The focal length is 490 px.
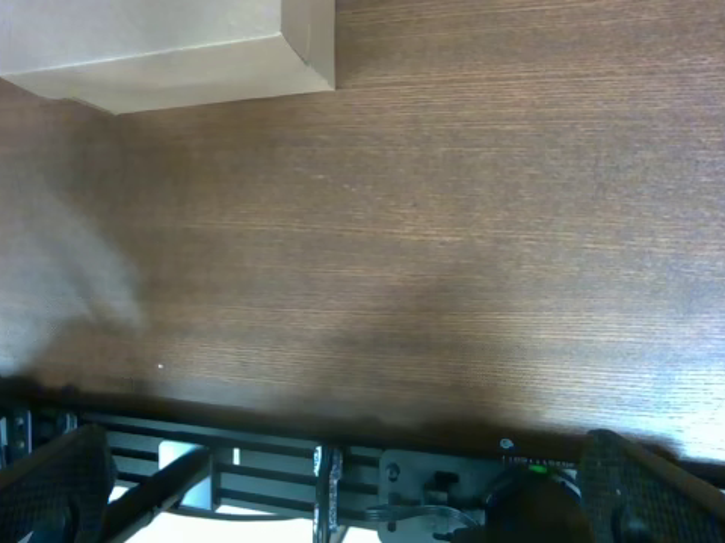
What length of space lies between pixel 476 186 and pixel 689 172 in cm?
12.7

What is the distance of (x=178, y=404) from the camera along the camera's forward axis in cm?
39.7

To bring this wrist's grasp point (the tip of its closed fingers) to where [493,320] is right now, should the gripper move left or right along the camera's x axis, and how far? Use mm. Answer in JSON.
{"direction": "right", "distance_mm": 91}

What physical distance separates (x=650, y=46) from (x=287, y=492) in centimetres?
38.7

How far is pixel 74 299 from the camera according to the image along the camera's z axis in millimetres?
418

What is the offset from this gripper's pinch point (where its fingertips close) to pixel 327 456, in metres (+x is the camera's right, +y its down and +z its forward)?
(-0.022, 0.094, 0.246)

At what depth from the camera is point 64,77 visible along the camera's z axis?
0.31 metres

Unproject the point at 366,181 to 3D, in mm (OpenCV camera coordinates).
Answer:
(2, -64, 352)

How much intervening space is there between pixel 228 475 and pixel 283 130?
26.5cm

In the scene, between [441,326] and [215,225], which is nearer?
[441,326]

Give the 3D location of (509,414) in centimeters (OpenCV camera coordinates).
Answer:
(10.0, 9.7, 33.5)

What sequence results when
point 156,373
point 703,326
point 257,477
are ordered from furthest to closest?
point 156,373, point 257,477, point 703,326

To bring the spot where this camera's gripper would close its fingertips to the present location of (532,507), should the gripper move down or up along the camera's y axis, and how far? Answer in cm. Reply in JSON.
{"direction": "down", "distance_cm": 9.2}

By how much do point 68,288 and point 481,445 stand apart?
36.4 cm

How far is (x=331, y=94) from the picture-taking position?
0.36 meters

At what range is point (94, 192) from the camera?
1.341ft

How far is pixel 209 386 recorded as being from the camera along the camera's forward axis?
390 millimetres

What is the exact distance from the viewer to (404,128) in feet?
1.13

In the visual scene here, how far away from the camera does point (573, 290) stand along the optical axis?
32.2cm

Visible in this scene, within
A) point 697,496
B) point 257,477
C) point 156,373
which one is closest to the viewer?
point 697,496

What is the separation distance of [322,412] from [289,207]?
0.16m

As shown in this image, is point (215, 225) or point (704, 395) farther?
point (215, 225)

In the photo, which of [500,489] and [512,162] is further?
[512,162]

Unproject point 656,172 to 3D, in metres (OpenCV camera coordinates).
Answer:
(0.182, -0.061, 0.308)

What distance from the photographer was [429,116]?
340mm

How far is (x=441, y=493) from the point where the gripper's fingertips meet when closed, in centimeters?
25.6

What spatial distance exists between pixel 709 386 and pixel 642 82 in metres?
0.19
